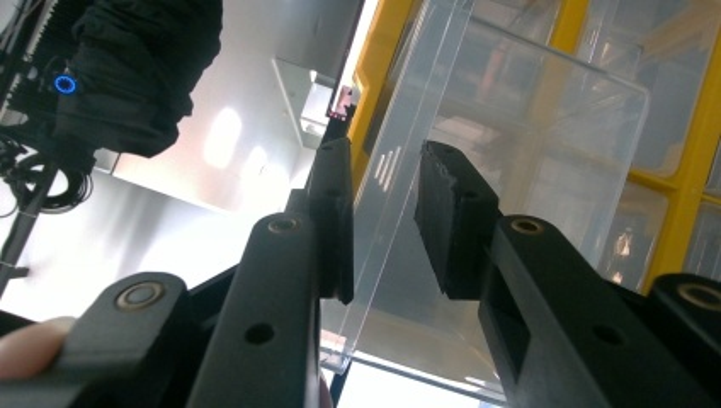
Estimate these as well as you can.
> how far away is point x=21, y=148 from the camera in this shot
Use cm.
130.0 cm
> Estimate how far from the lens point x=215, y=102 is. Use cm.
191.6 cm
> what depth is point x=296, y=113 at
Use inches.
85.4 in
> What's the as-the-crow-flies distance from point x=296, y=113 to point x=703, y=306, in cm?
222.2 cm
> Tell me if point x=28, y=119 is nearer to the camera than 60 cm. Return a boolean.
false
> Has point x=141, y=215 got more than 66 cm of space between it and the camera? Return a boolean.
true
